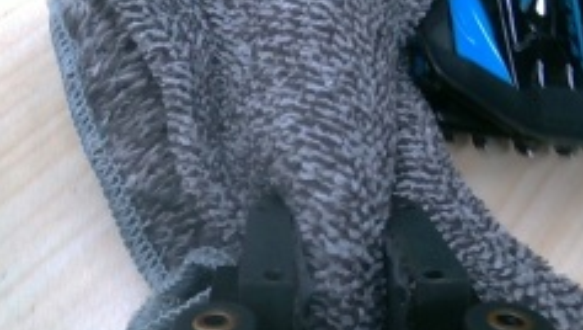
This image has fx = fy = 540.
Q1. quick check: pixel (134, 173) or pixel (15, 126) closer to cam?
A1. pixel (134, 173)

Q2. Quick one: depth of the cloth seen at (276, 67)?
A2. 3.4 in

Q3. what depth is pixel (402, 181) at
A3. 3.5 in

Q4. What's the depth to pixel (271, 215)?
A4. 3.1 in

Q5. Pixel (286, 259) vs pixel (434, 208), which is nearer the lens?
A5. pixel (286, 259)

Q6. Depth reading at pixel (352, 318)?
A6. 2.9 in

